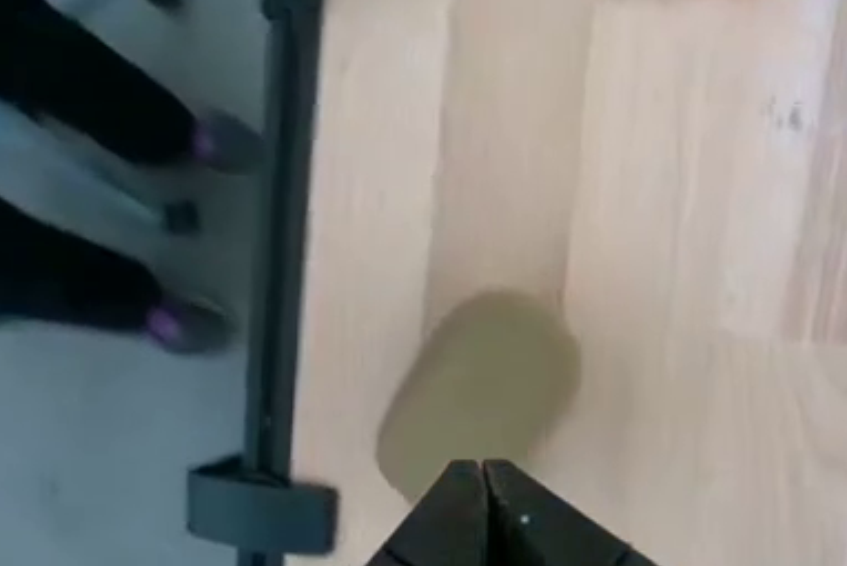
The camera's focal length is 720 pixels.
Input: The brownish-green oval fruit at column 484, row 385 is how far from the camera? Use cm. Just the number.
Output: 20
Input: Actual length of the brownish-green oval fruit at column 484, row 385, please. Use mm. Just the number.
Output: 71
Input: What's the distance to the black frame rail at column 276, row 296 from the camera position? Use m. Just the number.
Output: 0.26
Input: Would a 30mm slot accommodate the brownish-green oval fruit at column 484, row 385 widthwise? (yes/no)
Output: no
